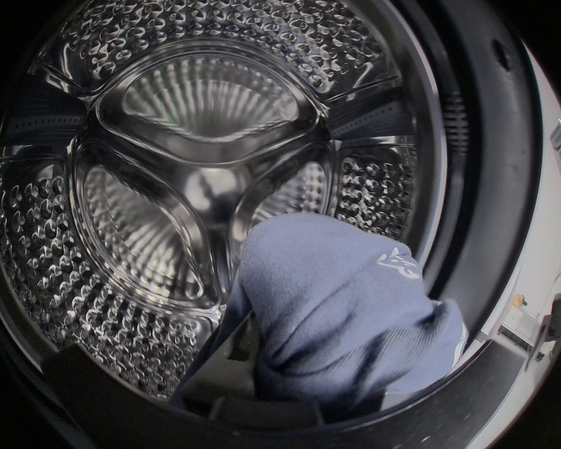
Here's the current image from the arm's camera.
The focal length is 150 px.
Seen from the camera, point [215, 137] lies at a depth of 0.186 m.
Out of point [193, 292] and point [153, 231], closest to the camera is point [153, 231].
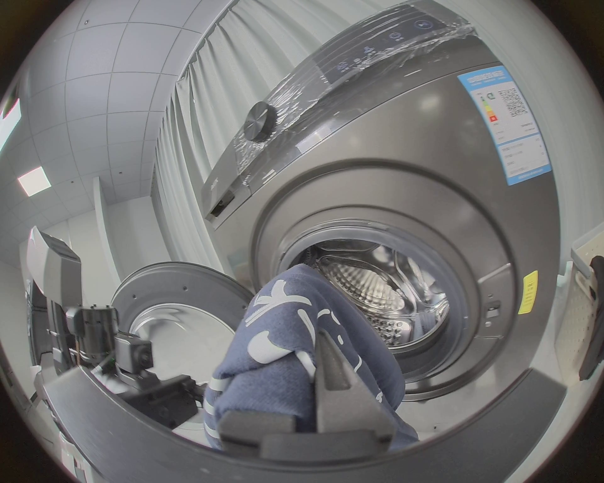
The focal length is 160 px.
Seen from the camera, point [309, 196] lies at a depth of 0.218 m.
Out of point [232, 296] and point [194, 124], closest to the camera is point [232, 296].
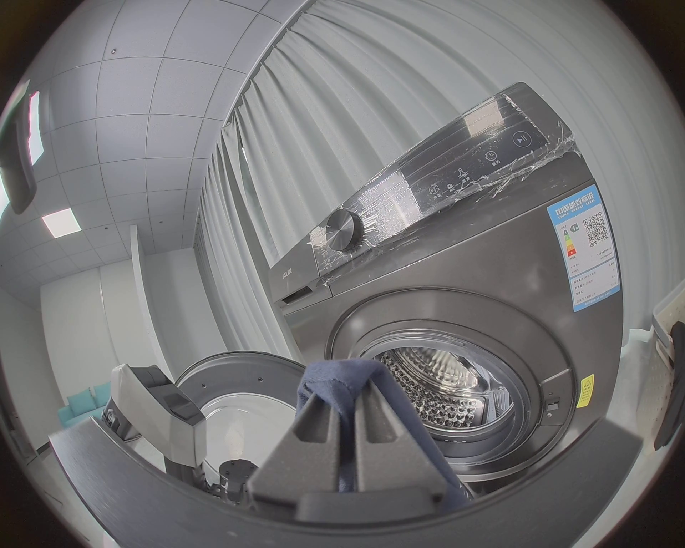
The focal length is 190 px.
Seen from the camera, point [252, 370] lies at a depth of 0.331 m.
Out of point [405, 289] and point [510, 273], closest to the camera is point [510, 273].
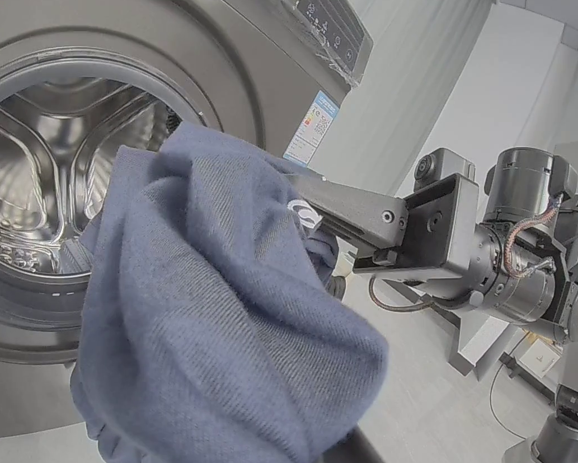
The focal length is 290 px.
Seen from the camera, point [36, 141] lies at a depth of 0.391 m.
Out of point [542, 140] and point [487, 456], closest to the camera is point [487, 456].
